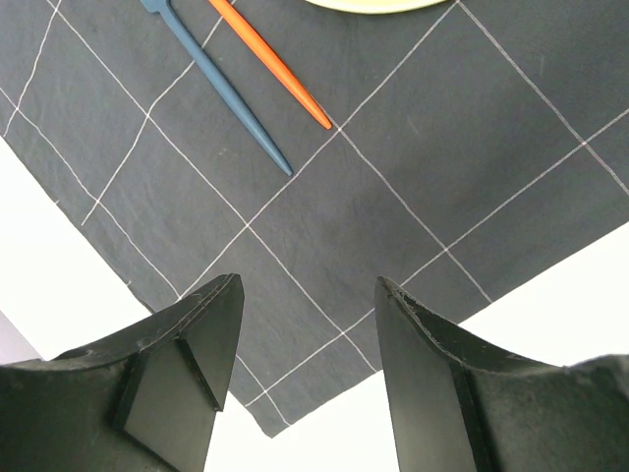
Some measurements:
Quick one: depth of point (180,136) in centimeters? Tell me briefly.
From the viewpoint of this photo, point (180,136) is 25.5 cm away.
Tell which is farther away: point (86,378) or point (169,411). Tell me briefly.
Of the two, point (86,378) and point (169,411), the farther is point (169,411).
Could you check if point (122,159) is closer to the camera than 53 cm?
Yes.
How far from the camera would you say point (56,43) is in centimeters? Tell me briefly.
The camera sees point (56,43) at a depth of 26.7 cm.
